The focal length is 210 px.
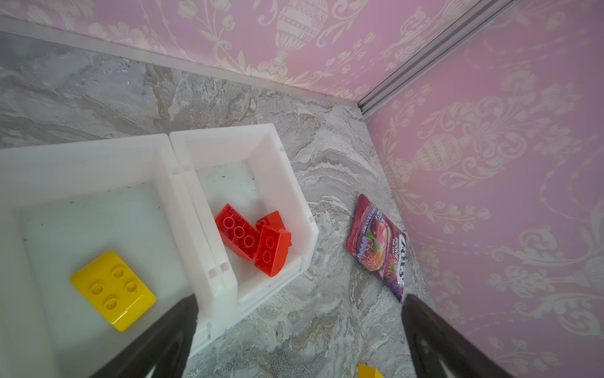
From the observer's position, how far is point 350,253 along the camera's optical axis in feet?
1.26

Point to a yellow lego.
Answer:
[367,372]

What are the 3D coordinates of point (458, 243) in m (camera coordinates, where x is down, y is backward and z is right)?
(0.126, -0.491, 0.368)

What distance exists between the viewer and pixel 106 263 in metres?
0.18

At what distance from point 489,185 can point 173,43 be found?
62.7 centimetres

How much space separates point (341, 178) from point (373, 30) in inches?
10.59

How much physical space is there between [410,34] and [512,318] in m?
0.58

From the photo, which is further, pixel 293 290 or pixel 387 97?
pixel 387 97

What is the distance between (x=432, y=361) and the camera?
78 millimetres

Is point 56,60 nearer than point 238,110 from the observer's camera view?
Yes

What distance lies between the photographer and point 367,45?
16.97 inches

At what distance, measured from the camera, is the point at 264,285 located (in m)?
0.23

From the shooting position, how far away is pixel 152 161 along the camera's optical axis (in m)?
0.20

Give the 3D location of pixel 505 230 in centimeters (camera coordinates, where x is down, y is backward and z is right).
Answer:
(8.5, -42.8, 41.6)

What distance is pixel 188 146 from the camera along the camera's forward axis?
0.20m

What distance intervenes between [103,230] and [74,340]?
84 mm

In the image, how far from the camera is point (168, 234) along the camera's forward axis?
0.23 m

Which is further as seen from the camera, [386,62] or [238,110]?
[386,62]
